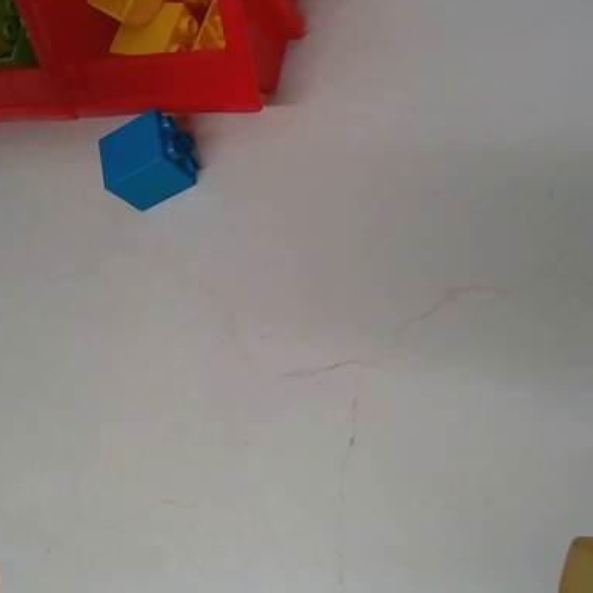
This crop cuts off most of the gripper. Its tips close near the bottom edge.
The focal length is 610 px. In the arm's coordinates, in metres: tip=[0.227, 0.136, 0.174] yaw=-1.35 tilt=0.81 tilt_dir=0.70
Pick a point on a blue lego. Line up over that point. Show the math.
Blue lego: at (151, 164)
Where the gripper would land: (457, 519)
Offset right in the image ≈ -0.134 m
Offset up in the image ≈ 0.171 m
Image right, in the arm's axes = (cos(yaw), sin(yaw)) = (cos(-1.35), sin(-1.35)) = (0.219, -0.976)
Image up, in the arm's axes = (-sin(yaw), cos(yaw)) = (0.976, 0.219)
Move = offset right * image right + offset up * image up = -0.134 * (0.219, -0.976) + 0.171 * (0.976, 0.219) = (0.138, 0.168) m
Goal = tip + move = (0.227, 0.136) + (0.138, 0.168) = (0.365, 0.304) m
Length of the move = sqrt(0.138^2 + 0.168^2) = 0.217 m
Lined up before moving (within 0.02 m)? 0.217 >= 0.02, so no
